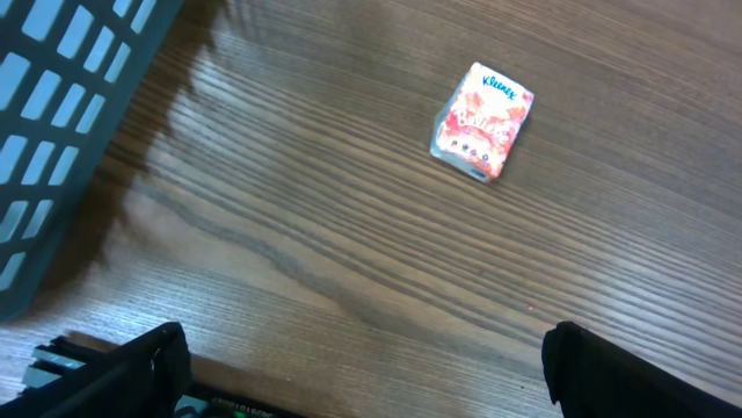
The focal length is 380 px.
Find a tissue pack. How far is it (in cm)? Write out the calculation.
Location: (484, 122)
Edge pixels: (457, 168), (503, 75)
Size in the image = √((503 - 457)² + (168 - 75)²) = 104 px
Physical size ≈ 7.5 cm
Depth = focal length × physical size / size in the image = 380 × 7.5 / 104 = 27.4 cm
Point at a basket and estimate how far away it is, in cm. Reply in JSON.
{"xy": [58, 105], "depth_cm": 20.3}
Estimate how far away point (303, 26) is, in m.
0.295
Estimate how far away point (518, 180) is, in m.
0.308
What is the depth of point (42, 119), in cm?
19.7
